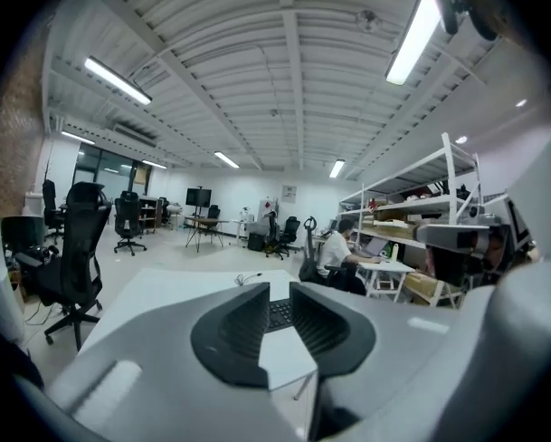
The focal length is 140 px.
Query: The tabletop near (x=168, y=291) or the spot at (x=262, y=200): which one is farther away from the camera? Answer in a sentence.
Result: Given the tabletop near (x=168, y=291) and the spot at (x=262, y=200), the farther one from the lens is the spot at (x=262, y=200).
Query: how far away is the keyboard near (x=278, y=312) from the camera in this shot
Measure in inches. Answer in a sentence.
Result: The distance between the lens and the keyboard near (x=278, y=312) is 16.8 in.
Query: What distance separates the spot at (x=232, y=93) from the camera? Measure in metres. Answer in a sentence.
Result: The spot at (x=232, y=93) has a depth from the camera of 1.617 m.
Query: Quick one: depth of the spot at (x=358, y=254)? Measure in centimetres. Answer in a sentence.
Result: Seen from the camera, the spot at (x=358, y=254) lies at a depth of 143.4 cm.
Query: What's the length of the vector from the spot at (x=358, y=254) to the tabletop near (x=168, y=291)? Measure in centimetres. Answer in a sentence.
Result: The distance of the spot at (x=358, y=254) from the tabletop near (x=168, y=291) is about 171.6 cm.
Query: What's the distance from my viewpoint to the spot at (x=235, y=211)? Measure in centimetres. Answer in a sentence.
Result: In this image, the depth of the spot at (x=235, y=211) is roughly 476.0 cm.
